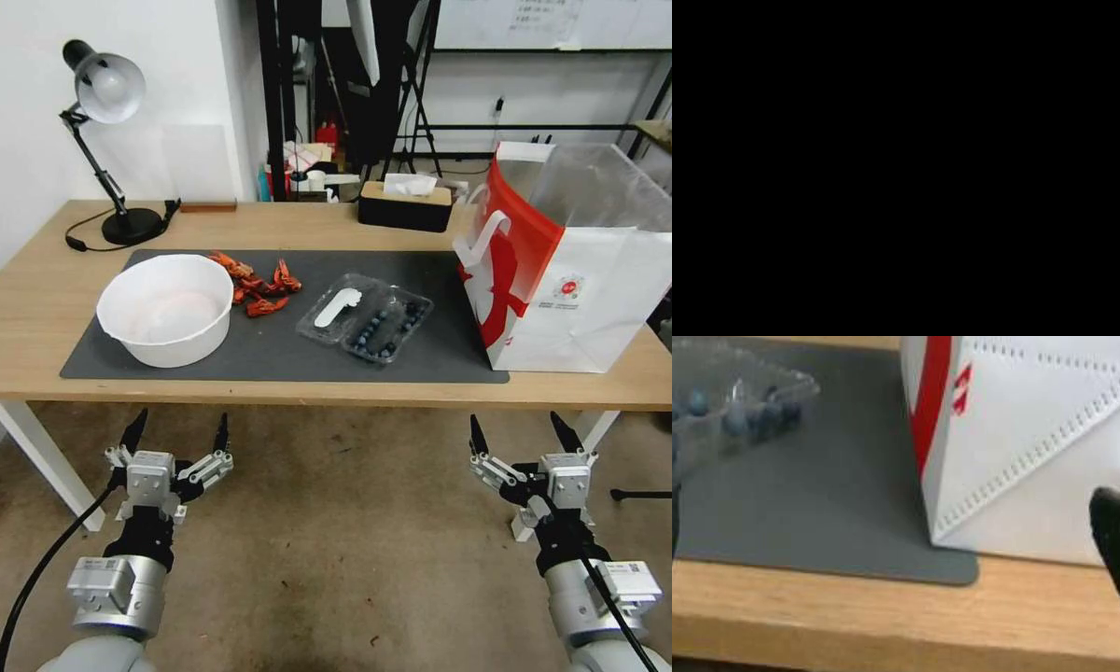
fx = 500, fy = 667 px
<question>Distance of the point at (819, 464) from the lens?</question>
<answer>~37.5 centimeters</answer>
<question>Distance of the point at (909, 640) from the lens?</question>
<answer>~24.4 centimeters</answer>
<question>Distance of the point at (847, 532) from the lens?</question>
<answer>~30.8 centimeters</answer>
